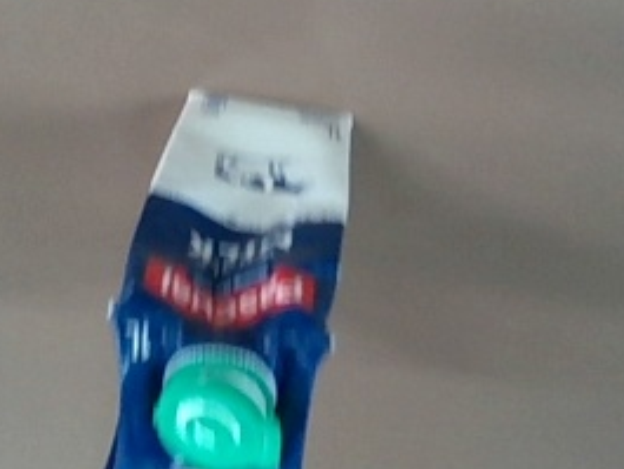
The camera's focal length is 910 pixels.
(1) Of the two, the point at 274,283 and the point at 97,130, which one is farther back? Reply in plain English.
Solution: The more distant is the point at 97,130.
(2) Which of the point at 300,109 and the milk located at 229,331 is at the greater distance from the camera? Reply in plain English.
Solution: It would be the point at 300,109.
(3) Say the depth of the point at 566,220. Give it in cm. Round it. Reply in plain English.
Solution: 43 centimeters.
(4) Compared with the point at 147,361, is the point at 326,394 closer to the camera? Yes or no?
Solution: no
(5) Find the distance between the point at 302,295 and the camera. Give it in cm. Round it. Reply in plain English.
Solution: That's 26 centimeters.
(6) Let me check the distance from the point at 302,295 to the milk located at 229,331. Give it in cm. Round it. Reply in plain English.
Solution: ~2 centimeters
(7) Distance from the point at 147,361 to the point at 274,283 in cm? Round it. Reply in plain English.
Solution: Roughly 4 centimeters in a straight line.
